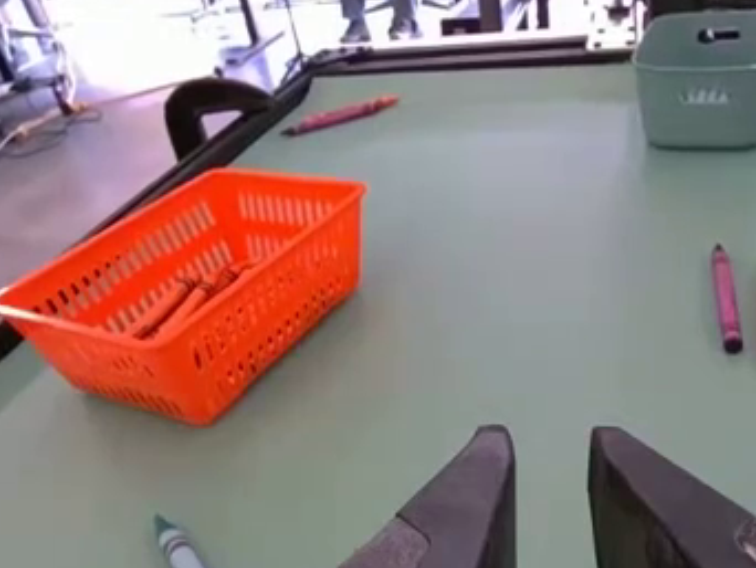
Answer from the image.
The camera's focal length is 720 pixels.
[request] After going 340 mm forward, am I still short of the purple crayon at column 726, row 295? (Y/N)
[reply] N
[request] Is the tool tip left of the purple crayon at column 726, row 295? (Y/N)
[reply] Y
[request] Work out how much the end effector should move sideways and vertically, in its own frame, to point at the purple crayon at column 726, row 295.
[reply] right: 113 mm, down: 50 mm
